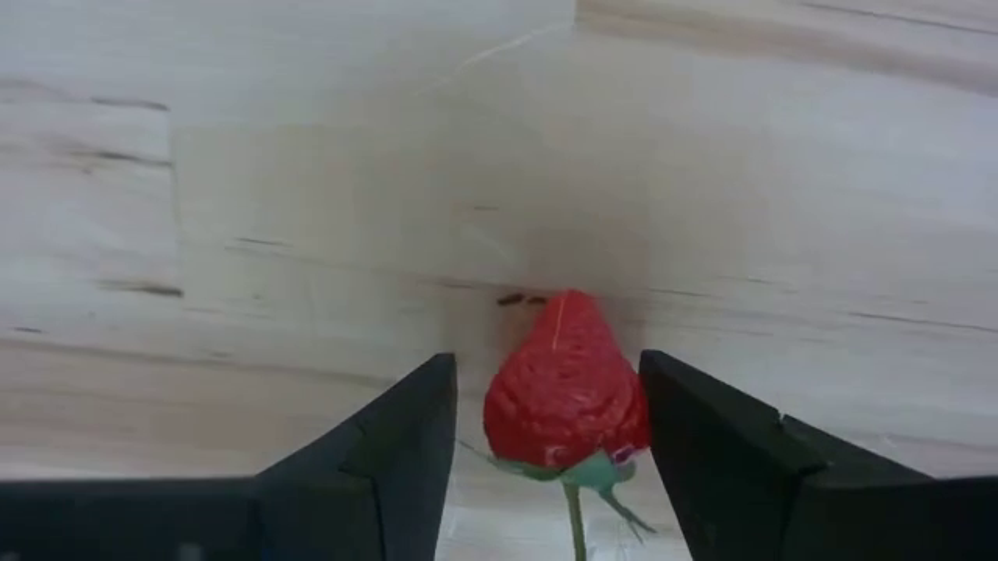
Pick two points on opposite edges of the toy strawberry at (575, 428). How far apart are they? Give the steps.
True size: about 2.9 cm
Endpoints: (504, 469), (641, 392)
Size in the image = sqrt((641 - 504)^2 + (469 - 392)^2) = 157 px
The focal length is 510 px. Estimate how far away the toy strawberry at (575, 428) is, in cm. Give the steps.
Distance from the camera = focal length * true size / size in the image = 510 * 2.9 / 157 = 9.4 cm
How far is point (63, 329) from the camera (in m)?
0.106
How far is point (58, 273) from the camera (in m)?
0.101
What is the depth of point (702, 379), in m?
0.088
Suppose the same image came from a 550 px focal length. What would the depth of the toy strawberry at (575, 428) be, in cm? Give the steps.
Distance from the camera = focal length * true size / size in the image = 550 * 2.9 / 157 = 10.2 cm
